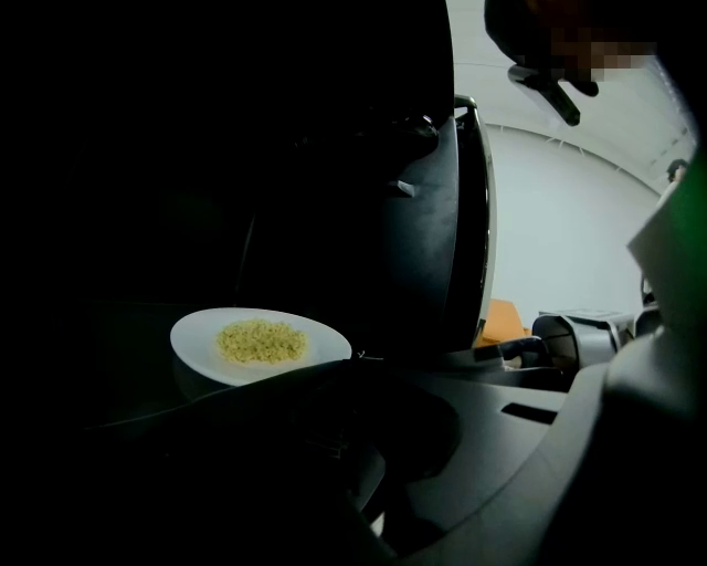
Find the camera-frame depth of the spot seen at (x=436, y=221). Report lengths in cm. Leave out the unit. 15.8
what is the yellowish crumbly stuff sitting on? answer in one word plate
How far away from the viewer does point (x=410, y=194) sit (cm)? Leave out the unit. 16.7
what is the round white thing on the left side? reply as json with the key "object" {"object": "plate"}
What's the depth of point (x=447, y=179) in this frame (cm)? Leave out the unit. 15.6
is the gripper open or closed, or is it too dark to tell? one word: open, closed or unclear unclear
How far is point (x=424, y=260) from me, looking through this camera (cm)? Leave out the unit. 15.9
